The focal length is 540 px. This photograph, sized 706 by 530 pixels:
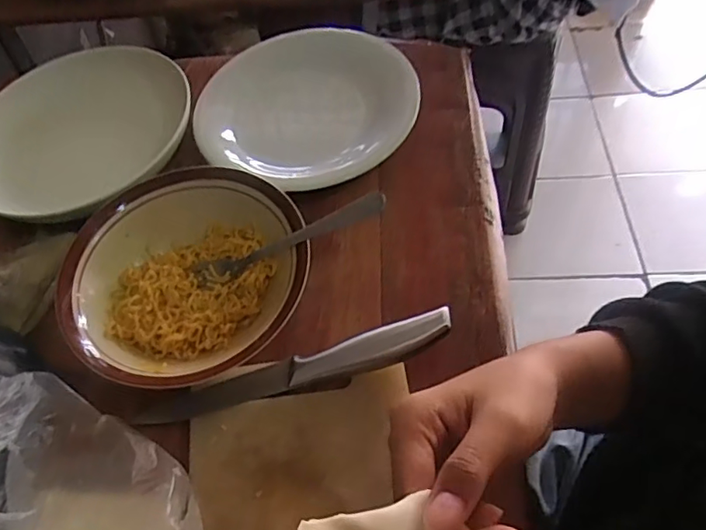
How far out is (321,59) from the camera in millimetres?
515

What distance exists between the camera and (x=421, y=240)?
1.413 ft

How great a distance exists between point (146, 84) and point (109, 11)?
26.4 centimetres

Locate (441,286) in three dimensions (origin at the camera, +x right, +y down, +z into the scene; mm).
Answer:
(64, 17, 409)

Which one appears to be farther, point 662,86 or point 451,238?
point 662,86

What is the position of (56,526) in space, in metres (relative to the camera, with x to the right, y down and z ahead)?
(-0.181, 0.160, 0.301)

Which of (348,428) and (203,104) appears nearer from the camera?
(348,428)

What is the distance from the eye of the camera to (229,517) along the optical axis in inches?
12.37

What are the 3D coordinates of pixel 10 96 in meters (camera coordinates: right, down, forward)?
(-0.326, -0.159, 0.504)

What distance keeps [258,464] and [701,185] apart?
148.8 cm

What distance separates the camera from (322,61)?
1.687 ft

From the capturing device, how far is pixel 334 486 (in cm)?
32.1

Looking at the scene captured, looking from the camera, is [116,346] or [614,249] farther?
[614,249]

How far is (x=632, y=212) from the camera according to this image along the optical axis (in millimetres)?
1431

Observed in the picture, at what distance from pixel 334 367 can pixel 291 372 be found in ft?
0.096

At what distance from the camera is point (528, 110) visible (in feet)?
3.791

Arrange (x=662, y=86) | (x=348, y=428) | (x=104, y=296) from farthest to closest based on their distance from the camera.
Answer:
(x=662, y=86) > (x=104, y=296) > (x=348, y=428)

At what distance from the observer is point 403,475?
0.729ft

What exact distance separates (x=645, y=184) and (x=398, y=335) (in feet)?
4.386

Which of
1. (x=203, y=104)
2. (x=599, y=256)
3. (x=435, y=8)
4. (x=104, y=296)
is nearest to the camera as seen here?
(x=104, y=296)

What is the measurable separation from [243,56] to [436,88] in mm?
180

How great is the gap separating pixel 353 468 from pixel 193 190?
0.242 metres

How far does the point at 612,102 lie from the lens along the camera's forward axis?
183.0 centimetres
